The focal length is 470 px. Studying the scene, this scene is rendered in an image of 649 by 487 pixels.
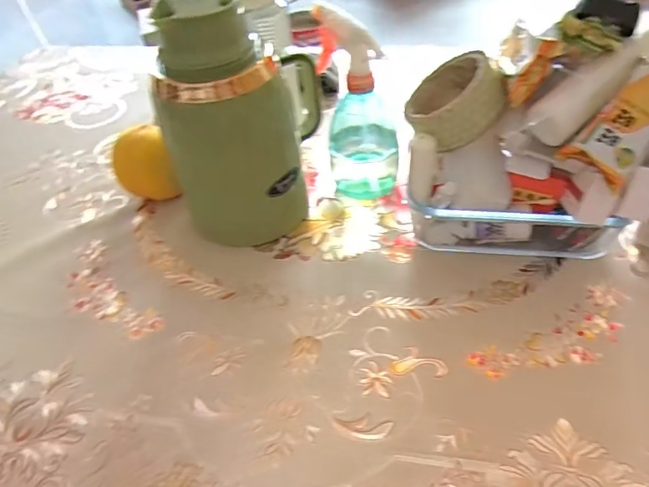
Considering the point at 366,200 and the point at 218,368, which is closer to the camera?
the point at 218,368

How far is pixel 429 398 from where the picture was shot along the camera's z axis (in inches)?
14.19

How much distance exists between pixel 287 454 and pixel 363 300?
15.7cm

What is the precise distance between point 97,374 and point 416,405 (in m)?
0.274

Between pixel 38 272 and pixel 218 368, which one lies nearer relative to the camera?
pixel 218 368

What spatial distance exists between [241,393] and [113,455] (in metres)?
0.104

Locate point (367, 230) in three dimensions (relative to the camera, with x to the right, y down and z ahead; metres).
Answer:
(0.047, -0.014, 0.503)

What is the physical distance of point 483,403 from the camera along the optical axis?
35.1cm

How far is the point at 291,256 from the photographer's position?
489 millimetres

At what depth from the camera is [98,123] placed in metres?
0.725

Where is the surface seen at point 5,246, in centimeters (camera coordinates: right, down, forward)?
(-35.1, 0.5, 53.9)

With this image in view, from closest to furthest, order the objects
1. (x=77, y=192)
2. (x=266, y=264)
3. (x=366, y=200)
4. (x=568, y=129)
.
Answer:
(x=568, y=129)
(x=266, y=264)
(x=366, y=200)
(x=77, y=192)

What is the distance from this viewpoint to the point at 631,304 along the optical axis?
15.82 inches

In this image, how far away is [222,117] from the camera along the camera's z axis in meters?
0.443

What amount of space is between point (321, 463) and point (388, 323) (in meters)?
0.135

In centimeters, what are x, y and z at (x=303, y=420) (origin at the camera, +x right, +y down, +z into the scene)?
(-1.6, 13.8, 35.6)

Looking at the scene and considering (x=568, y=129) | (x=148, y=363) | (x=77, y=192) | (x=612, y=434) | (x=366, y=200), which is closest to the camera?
(x=612, y=434)

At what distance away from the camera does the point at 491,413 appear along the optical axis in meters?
0.345

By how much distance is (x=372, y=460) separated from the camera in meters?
0.329

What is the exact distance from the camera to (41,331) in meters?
0.449

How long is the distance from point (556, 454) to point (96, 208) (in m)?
0.546

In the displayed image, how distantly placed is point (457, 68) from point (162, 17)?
0.862 feet
